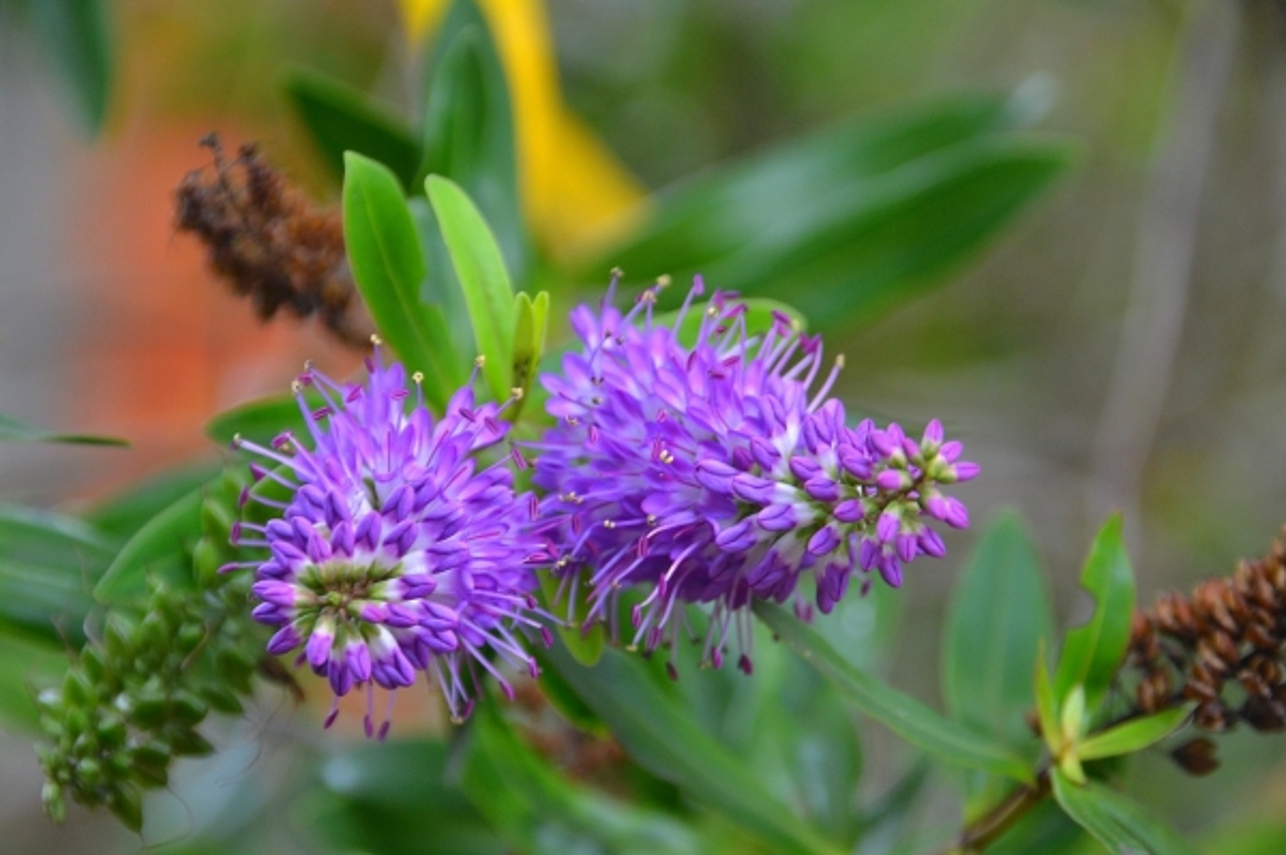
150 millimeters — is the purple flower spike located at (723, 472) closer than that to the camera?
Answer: no
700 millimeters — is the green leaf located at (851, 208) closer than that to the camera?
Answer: yes
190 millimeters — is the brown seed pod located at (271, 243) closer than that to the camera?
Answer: no
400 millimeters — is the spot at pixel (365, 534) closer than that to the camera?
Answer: yes
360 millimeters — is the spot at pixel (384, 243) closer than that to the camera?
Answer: yes
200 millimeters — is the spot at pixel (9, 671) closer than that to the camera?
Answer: no
